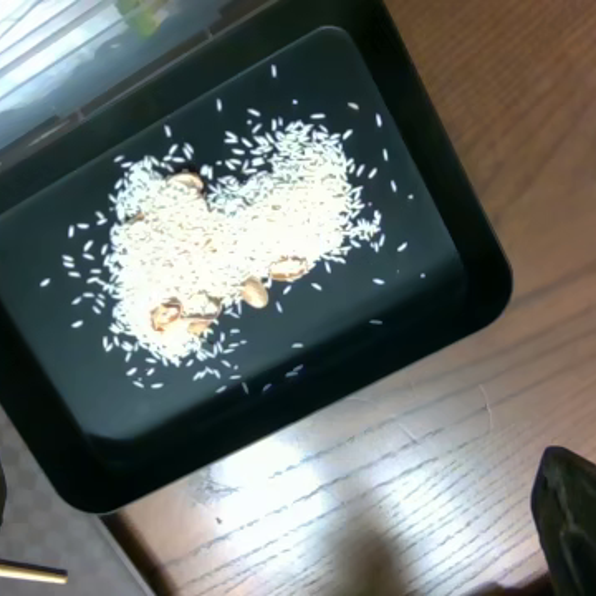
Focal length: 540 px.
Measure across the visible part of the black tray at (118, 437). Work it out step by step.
True span ≈ 20.1 cm
Edges: (129, 95), (292, 421)
Span in the image = √((292 − 129)² + (421 − 95)²) = 364 px
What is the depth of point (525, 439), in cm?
32.4
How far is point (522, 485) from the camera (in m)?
0.329
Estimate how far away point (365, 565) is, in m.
0.343
